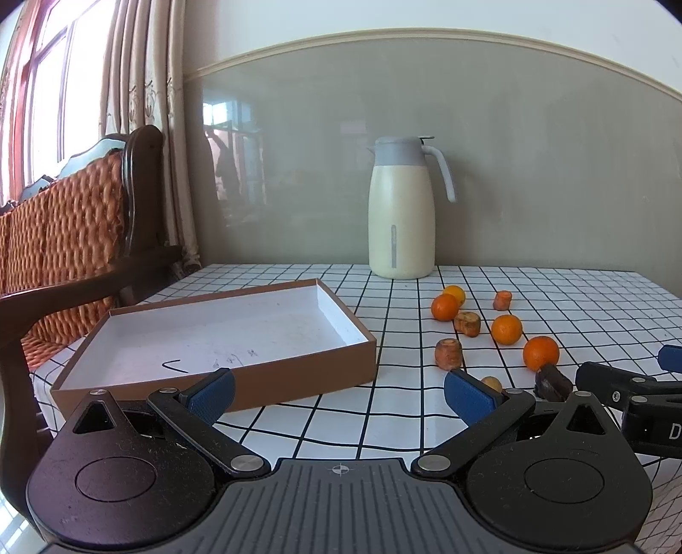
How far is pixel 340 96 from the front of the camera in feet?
2.073

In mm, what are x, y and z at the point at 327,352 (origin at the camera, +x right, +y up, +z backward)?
(-12, -50, -276)

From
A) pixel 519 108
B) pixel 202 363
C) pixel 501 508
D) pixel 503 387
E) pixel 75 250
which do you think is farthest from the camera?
pixel 75 250

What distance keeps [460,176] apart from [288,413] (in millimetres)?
609

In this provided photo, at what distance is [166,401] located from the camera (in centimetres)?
8.3

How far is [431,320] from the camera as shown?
0.435 meters

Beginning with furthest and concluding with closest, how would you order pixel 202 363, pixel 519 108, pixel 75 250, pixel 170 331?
pixel 75 250
pixel 519 108
pixel 170 331
pixel 202 363

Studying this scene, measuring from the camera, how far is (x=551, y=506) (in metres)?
0.040

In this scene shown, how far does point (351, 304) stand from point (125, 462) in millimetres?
458

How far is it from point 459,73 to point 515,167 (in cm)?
25.3

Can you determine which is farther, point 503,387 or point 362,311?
point 362,311

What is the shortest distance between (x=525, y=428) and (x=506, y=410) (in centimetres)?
1.1

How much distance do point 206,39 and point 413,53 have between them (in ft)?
1.947

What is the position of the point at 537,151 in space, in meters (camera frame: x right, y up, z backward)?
(0.451, 0.329, -0.575)

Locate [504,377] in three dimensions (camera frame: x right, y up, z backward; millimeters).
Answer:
(169, -85, -291)

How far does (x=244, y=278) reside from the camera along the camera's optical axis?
0.661 metres

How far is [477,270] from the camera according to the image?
0.638 meters

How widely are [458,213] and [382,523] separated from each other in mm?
709

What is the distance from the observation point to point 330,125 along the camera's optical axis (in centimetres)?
66.1

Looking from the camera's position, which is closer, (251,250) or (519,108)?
(519,108)

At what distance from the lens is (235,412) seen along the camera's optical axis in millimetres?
267

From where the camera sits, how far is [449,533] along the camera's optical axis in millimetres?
40

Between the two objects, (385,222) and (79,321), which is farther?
(79,321)
